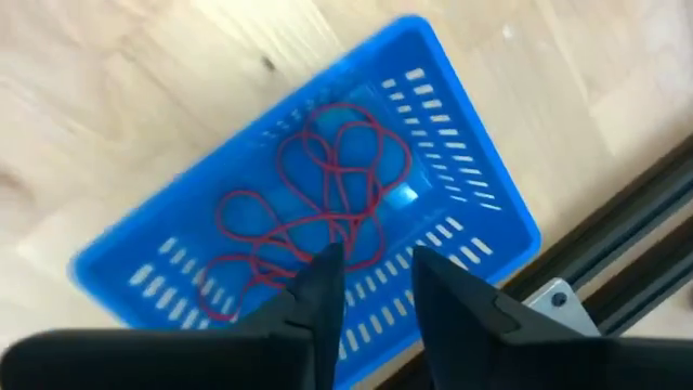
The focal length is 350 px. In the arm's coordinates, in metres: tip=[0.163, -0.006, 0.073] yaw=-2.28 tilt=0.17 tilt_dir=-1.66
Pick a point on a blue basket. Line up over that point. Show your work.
Blue basket: pixel (453, 210)
Where the gripper would land: (346, 191)
Error right in the image ≈ 0.059 m
Error up in the image ≈ -0.012 m
Image right, in the arm's axes = (cos(yaw), sin(yaw)) = (cos(-2.28), sin(-2.28)) = (-0.651, -0.759)
Image up, in the arm's axes = (-sin(yaw), cos(yaw)) = (0.759, -0.651)
Move = error right × image right + error up × image up = 0.059 × (-0.651, -0.759) + (-0.012) × (0.759, -0.651) = (-0.048, -0.037) m
Target = tip + move = (0.163, -0.006) + (-0.048, -0.037) = (0.115, -0.043) m
Distance to move = √((-0.048)² + (-0.037)²) = 0.061 m
Lined up before moving (within 0.02 m)? 0.061 ≥ 0.02, so no
